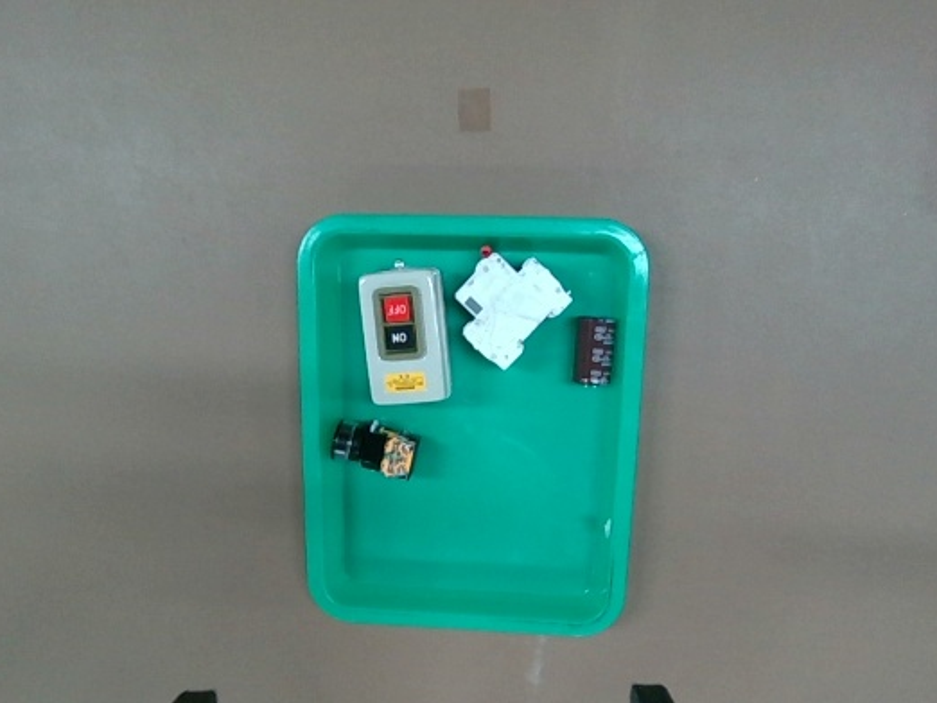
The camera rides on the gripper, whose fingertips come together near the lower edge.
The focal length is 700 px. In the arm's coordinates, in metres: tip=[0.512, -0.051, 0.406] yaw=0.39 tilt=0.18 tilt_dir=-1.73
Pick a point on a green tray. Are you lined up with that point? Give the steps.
Green tray: pixel (505, 537)
Where the gripper would land: (508, 391)
Gap right in the image ≈ -0.004 m
Gap up in the image ≈ -0.125 m
Image right, in the arm's axes = (cos(yaw), sin(yaw)) = (cos(0.39), sin(0.39)) = (0.925, 0.380)
Image up, in the arm's axes = (-sin(yaw), cos(yaw)) = (-0.380, 0.925)
Move = gap right × image right + gap up × image up = -0.004 × (0.925, 0.380) + (-0.125) × (-0.380, 0.925) = (0.044, -0.117) m
Target = tip + move = (0.512, -0.051) + (0.044, -0.117) = (0.556, -0.168) m
Length of the move = √(0.044² + (-0.117)²) = 0.125 m
Lined up (within 0.02 m)? 0.125 ≥ 0.02, so no
